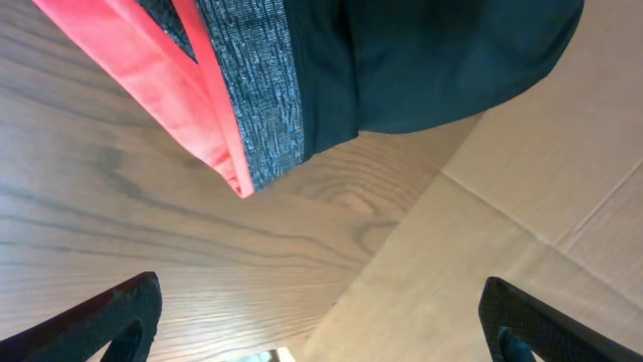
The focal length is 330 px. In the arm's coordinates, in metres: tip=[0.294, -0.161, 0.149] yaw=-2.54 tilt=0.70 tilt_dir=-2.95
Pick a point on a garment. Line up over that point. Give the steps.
Garment: pixel (293, 73)
Where the gripper would land: (170, 118)
Offset right in the image: about 0.057 m
Offset up in the image: about 0.023 m
Image right, in the arm's axes = (cos(yaw), sin(yaw)) = (cos(-2.54), sin(-2.54)) = (-0.824, -0.566)
Image up, in the arm's axes = (-sin(yaw), cos(yaw)) = (0.566, -0.824)
Move = offset right * image right + offset up * image up = 0.057 * (-0.824, -0.566) + 0.023 * (0.566, -0.824) = (-0.034, -0.051) m
New position = tip + move = (0.294, -0.161) + (-0.034, -0.051) = (0.260, -0.212) m
Distance to move = sqrt((-0.034)^2 + (-0.051)^2) = 0.061 m
Lined up already (within 0.02 m)? 0.061 >= 0.02, so no
